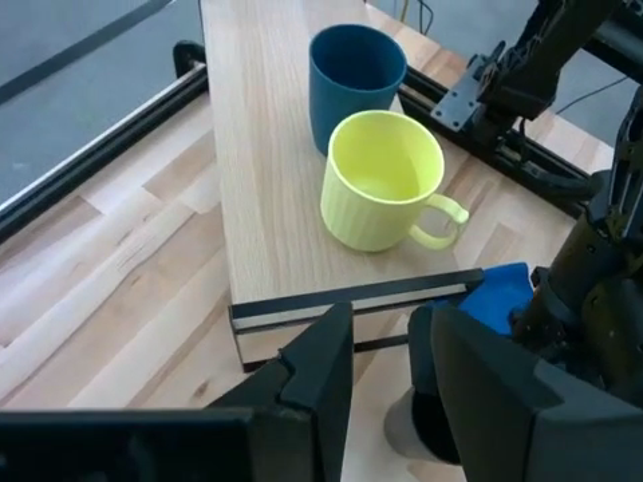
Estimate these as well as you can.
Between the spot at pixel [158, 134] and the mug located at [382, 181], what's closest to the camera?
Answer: mug located at [382, 181]
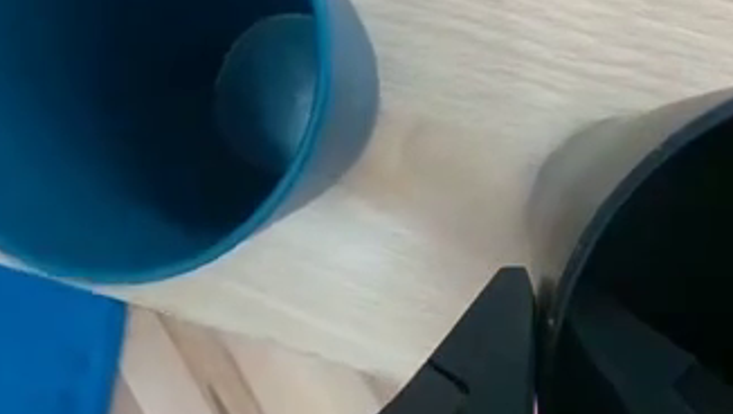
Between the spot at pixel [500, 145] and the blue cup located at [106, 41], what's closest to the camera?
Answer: blue cup located at [106, 41]
